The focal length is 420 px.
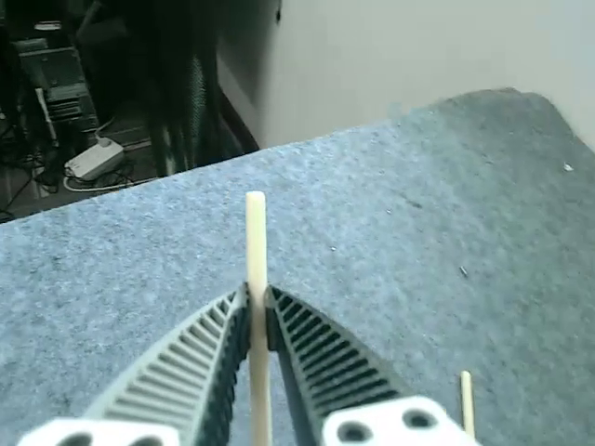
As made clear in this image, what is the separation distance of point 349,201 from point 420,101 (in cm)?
42.4

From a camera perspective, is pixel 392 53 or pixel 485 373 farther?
pixel 392 53

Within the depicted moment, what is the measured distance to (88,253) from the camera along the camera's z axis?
31.8cm

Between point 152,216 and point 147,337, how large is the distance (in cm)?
10.4

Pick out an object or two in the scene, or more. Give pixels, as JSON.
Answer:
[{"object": "wooden chopstick", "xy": [256, 237]}]

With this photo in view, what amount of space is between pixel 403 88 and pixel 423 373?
57.3 centimetres

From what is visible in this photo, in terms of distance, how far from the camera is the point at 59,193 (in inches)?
48.12

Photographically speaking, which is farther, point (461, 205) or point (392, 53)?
point (392, 53)

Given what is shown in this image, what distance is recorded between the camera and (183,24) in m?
0.81

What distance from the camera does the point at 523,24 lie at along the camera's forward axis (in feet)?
1.76

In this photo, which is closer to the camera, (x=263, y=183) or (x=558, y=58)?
(x=263, y=183)

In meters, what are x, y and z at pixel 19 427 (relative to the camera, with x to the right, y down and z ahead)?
(-0.163, 0.119, 0.246)

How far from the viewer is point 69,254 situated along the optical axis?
316mm

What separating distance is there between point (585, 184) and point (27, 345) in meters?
0.51

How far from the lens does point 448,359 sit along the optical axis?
0.990ft

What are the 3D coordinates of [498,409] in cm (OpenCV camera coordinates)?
(13.7, 12.5, 28.6)

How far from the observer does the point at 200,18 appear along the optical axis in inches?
31.91

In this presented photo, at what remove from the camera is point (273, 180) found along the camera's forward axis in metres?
0.38
